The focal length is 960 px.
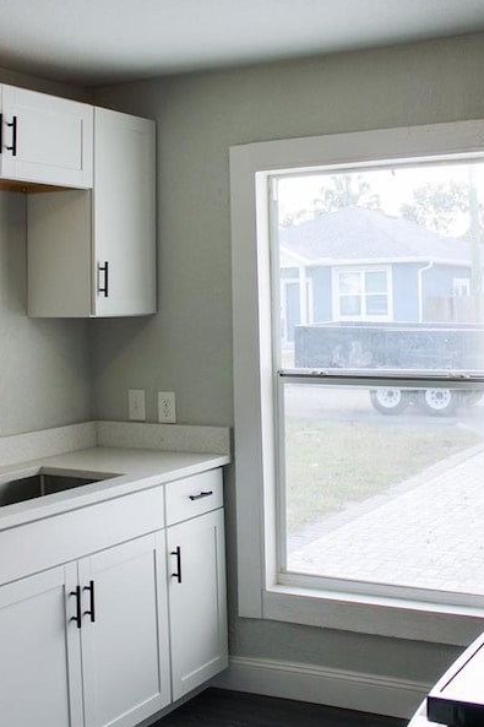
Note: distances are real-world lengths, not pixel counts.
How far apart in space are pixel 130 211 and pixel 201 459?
3.27 feet

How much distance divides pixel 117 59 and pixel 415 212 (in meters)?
1.24

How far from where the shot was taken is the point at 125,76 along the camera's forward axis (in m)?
3.81

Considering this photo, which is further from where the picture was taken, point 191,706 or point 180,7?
point 191,706

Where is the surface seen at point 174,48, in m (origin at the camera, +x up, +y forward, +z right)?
(1.12, 3.37, -0.24)

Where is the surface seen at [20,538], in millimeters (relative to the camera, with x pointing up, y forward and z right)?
(-498, 2835, -634)

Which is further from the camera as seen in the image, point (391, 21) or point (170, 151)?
point (170, 151)

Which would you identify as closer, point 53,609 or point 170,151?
point 53,609

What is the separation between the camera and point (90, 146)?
139 inches

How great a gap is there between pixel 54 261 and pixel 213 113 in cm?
85

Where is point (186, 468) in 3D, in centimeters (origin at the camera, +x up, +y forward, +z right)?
(-38, 354, -20)

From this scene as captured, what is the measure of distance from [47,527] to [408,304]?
1471 millimetres

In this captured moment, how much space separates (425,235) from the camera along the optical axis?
343 cm

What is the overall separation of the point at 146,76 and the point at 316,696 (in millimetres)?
2478

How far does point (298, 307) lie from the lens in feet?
12.2

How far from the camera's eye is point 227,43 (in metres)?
3.31

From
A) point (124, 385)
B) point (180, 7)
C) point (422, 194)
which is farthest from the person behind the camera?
point (124, 385)

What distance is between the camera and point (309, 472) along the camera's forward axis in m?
3.73

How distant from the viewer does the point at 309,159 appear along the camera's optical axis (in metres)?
3.52

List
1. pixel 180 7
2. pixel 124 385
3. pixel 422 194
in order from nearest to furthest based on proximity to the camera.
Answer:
pixel 180 7 < pixel 422 194 < pixel 124 385

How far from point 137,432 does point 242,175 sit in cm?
113

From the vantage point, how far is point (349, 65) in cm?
345

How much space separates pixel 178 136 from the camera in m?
3.84
